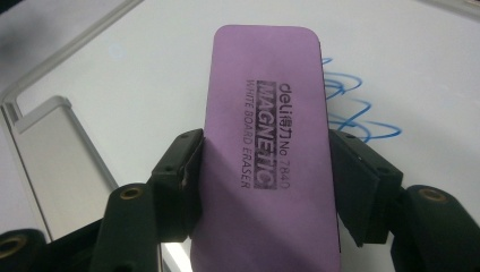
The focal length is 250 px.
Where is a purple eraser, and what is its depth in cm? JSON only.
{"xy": [265, 230], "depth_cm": 8.0}
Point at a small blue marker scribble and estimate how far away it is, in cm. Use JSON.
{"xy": [342, 83], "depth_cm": 15.5}
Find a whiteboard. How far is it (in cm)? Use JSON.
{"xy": [401, 45], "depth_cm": 15.6}
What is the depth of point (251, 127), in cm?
9.2
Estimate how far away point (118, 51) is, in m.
0.222
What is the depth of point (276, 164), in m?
0.087
